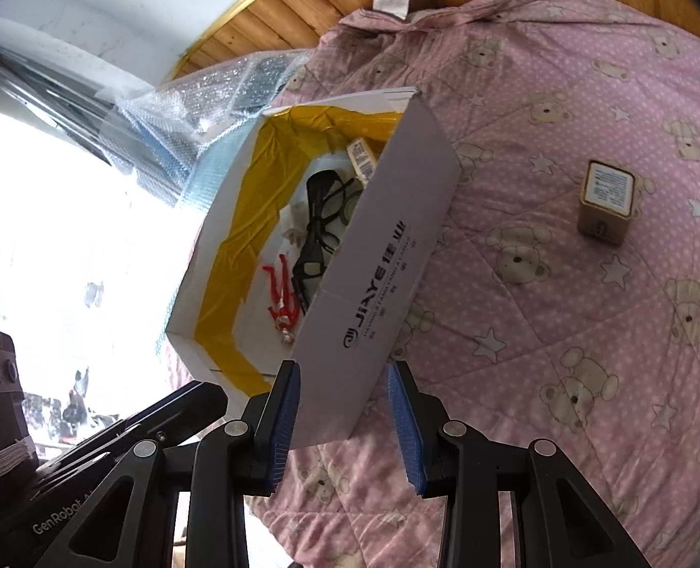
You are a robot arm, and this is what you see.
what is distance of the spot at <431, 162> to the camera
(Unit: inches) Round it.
Close to 9 in.

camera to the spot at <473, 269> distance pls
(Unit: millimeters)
265 mm or so.

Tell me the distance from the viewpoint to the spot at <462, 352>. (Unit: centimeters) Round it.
Somewhere near 25 cm.

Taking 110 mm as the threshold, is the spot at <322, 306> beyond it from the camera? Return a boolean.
True

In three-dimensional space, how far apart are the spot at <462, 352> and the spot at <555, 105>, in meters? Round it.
About 0.29 m apart.

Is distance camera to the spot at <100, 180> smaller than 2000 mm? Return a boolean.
True

